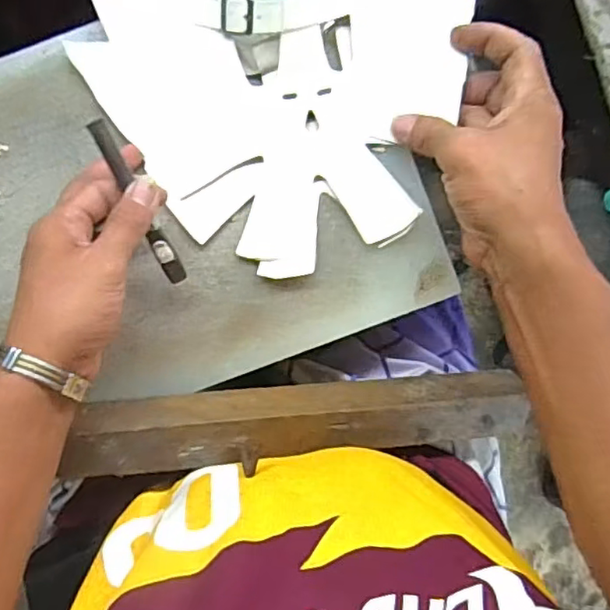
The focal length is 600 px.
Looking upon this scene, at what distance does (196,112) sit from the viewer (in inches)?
16.95

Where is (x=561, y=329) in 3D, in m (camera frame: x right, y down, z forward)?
(0.147, 0.015, 0.377)

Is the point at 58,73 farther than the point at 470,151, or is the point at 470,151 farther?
the point at 58,73

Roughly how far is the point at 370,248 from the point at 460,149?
9.3 cm

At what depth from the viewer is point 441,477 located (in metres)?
0.485

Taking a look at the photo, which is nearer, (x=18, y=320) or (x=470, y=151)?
(x=18, y=320)

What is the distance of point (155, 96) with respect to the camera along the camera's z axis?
1.404ft

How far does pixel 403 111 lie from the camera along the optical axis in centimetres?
43.9

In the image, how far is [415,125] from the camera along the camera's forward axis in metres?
0.431

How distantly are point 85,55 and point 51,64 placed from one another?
0.084ft

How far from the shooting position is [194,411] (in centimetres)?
41.0

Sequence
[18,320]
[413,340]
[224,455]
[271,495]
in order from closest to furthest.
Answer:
[18,320] < [271,495] < [224,455] < [413,340]

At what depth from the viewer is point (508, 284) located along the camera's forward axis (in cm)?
39.6

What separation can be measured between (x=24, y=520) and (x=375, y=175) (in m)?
0.324

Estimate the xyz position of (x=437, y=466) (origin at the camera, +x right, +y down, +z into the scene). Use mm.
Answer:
(103, 129, 493)

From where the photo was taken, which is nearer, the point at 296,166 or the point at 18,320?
the point at 18,320

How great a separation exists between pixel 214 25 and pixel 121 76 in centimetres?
7.5

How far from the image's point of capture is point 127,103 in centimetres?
42.6

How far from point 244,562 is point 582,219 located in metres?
0.658

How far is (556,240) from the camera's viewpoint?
14.54 inches

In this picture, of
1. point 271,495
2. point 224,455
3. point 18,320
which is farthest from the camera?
point 224,455

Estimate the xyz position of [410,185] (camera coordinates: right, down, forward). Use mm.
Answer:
(74, -87, 457)

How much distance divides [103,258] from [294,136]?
0.175 m
